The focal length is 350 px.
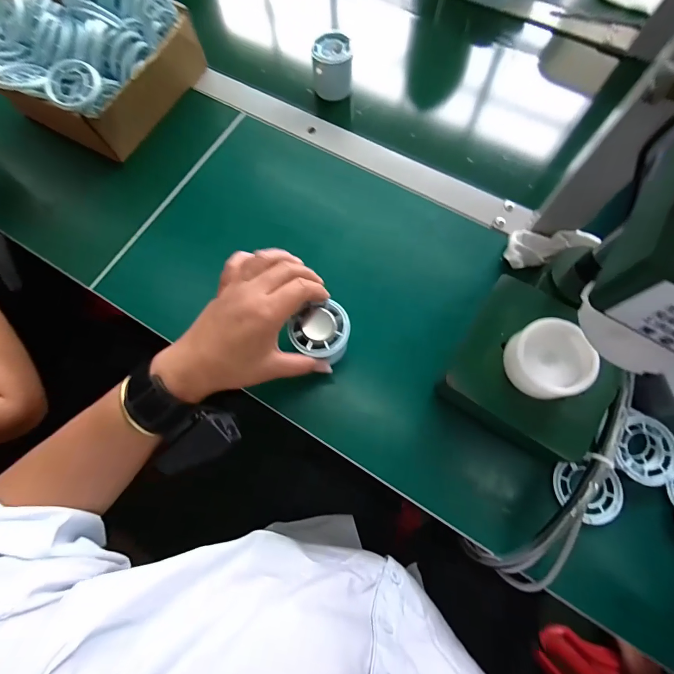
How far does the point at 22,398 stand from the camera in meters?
0.423

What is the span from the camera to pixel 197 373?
0.271m

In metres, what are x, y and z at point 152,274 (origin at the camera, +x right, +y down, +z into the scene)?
(-0.232, -0.078, 0.439)

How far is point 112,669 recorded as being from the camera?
16.4 cm

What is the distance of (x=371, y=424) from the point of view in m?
0.392

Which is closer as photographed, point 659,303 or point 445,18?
point 659,303

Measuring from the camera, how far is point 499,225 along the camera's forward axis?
0.394 metres

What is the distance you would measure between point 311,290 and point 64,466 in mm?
241

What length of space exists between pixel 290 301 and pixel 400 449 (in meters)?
0.211

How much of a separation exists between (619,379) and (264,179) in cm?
44.4

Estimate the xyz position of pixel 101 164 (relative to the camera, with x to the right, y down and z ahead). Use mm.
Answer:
(-309, -227, 458)

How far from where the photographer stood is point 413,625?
0.282 meters

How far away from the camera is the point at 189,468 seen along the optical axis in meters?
0.375

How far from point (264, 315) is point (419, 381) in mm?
200

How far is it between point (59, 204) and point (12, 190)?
0.066 m

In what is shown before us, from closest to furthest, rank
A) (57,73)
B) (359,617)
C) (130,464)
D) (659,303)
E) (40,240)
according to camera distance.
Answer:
(659,303) < (359,617) < (130,464) < (57,73) < (40,240)

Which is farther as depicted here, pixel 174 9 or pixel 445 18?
pixel 445 18

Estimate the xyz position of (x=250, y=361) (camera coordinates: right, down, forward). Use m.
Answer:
(-0.069, 0.019, 0.279)

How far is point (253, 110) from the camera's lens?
46.8cm

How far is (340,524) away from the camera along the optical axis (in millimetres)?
412

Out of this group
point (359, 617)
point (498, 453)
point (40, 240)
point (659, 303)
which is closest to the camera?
point (659, 303)

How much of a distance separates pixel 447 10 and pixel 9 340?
0.804m

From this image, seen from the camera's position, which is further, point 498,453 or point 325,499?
point 325,499
